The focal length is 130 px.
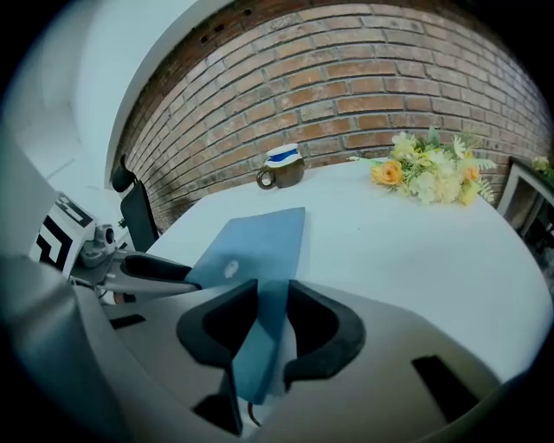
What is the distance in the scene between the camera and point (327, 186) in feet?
0.842

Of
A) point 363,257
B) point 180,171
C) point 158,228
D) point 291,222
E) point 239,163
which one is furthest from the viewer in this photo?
point 158,228

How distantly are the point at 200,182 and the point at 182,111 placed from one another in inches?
15.09

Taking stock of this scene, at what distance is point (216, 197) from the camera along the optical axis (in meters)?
0.457

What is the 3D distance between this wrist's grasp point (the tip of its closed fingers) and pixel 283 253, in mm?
36

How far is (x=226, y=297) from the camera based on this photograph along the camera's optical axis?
0.070 metres

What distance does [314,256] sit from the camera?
14.2 centimetres

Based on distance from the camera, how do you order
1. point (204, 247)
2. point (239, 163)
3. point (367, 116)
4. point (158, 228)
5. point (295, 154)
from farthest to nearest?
point (158, 228) → point (239, 163) → point (367, 116) → point (295, 154) → point (204, 247)

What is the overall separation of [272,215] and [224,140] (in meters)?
0.488

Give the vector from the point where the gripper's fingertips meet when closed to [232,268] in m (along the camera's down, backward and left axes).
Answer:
(0.004, -0.033, 0.041)

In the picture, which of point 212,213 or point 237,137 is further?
point 237,137

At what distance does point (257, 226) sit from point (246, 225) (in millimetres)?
23

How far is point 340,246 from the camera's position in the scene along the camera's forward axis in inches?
5.50

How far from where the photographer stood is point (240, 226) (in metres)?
0.195

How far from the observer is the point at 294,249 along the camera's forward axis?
140 millimetres

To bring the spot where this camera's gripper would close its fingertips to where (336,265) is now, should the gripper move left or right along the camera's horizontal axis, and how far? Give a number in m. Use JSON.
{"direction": "right", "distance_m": 0.071}

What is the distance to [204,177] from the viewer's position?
63.6 cm

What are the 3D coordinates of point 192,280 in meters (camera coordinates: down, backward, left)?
(0.082, -0.146, 0.108)

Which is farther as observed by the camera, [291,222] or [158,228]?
[158,228]

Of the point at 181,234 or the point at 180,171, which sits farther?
the point at 180,171

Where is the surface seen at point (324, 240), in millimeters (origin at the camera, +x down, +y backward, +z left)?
(28, -154, -61)

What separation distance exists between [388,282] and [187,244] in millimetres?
339

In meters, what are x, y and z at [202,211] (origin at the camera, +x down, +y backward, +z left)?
(-0.022, -0.393, 0.235)

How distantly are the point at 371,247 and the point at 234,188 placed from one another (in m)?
0.462

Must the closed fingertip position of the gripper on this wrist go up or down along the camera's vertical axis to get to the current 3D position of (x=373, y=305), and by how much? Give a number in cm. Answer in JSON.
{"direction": "down", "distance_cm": 2.4}

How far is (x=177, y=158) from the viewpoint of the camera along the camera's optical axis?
60.2cm

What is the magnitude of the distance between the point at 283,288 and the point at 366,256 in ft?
0.299
